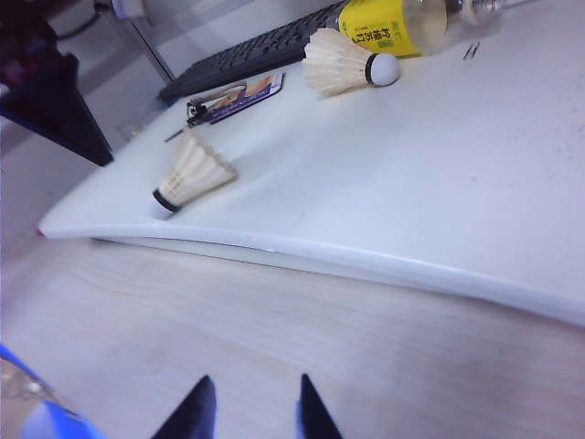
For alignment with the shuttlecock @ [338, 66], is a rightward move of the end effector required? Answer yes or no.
yes
